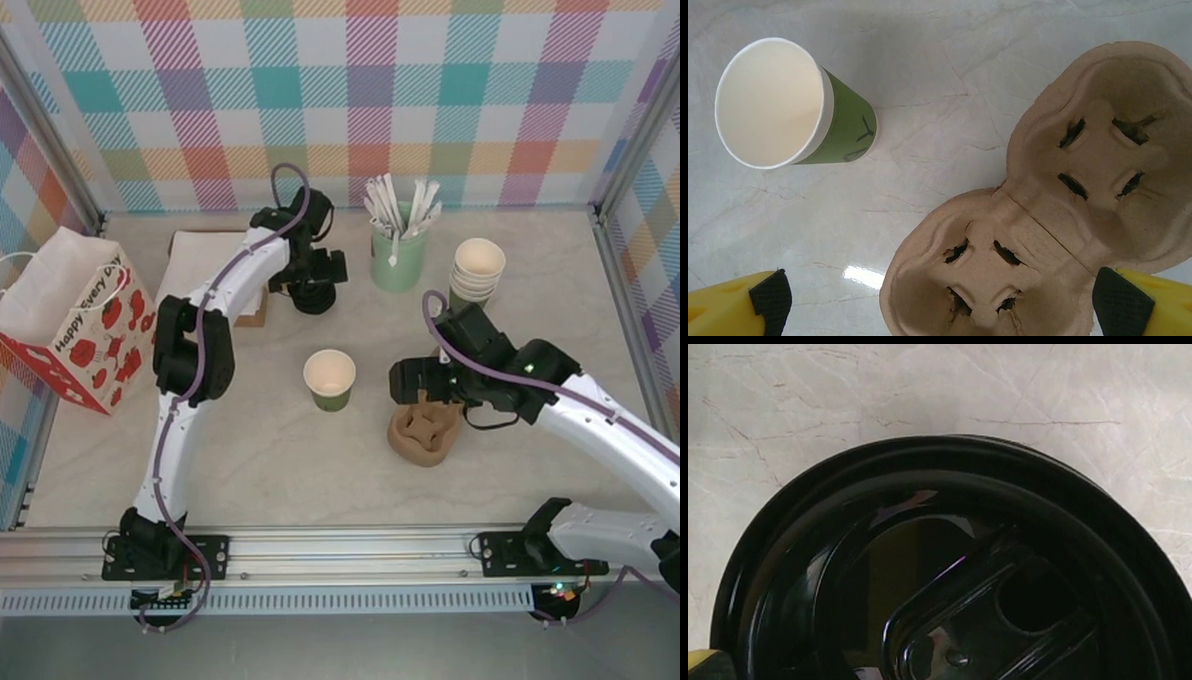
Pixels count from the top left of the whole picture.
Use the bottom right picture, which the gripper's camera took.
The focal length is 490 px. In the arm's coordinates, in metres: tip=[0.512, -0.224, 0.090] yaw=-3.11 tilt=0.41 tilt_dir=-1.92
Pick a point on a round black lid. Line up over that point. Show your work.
Round black lid: at (956, 625)
Spot straight below the gripper: (968, 648)
Gap right in the picture ≈ -0.002 m
Gap up in the picture ≈ 0.005 m
Picture right, in the arm's axes = (cos(yaw), sin(yaw)) = (cos(-3.11), sin(-3.11)) = (-1.000, -0.032)
Picture up, in the arm's axes = (-sin(yaw), cos(yaw)) = (0.032, -1.000)
Move = gap right × picture right + gap up × picture up = -0.002 × (-1.000, -0.032) + 0.005 × (0.032, -1.000) = (0.002, -0.005) m
New position = tip + move = (0.512, -0.224) + (0.002, -0.005) = (0.514, -0.229) m
Length of the move = √(0.002² + (-0.005)²) = 0.005 m
Lined up to begin with (within 0.02 m)? 0.005 < 0.02, so yes
